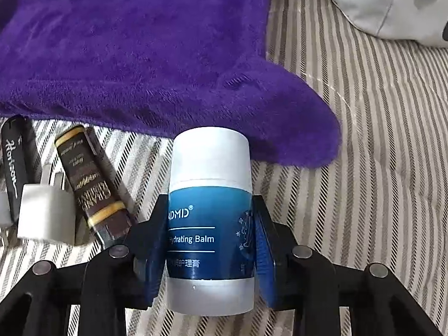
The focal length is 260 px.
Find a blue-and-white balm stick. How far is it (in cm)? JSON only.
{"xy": [210, 220], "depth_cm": 8.9}
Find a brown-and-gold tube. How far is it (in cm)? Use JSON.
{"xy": [89, 187], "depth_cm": 12.4}
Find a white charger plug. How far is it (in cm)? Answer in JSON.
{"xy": [47, 216], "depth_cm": 10.2}
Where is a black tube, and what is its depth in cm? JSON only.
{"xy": [15, 165], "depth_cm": 13.1}
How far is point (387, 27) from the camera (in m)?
0.166
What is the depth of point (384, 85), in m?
0.160
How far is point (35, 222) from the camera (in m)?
0.100
